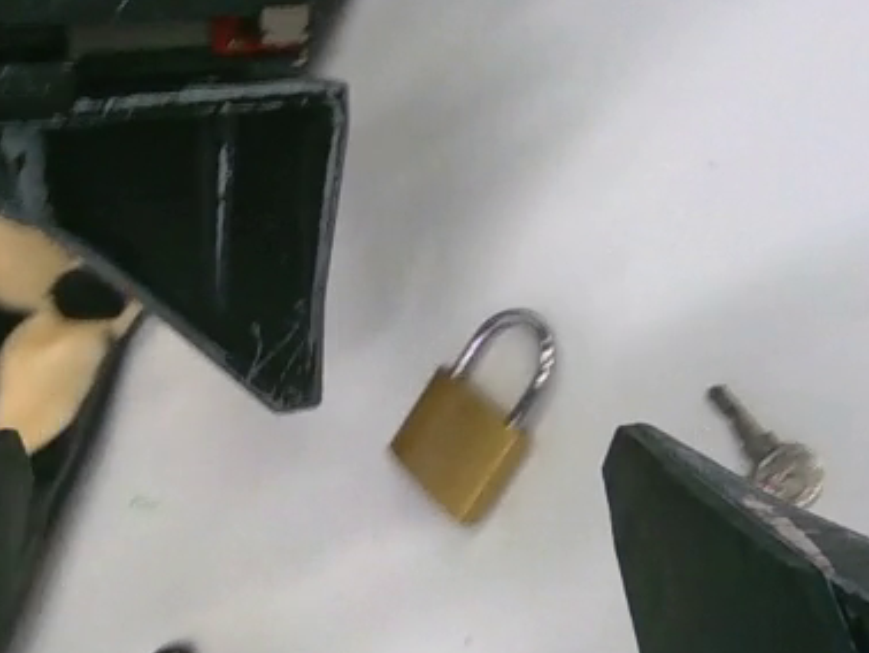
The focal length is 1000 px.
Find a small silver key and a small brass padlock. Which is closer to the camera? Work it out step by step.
Small silver key: at (787, 470), depth ≈ 22.2 cm
Small brass padlock: at (463, 440), depth ≈ 27.8 cm
Depths: 22.2 < 27.8
Answer: small silver key
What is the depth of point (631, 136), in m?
0.27
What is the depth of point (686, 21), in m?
0.27
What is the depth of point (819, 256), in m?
0.23
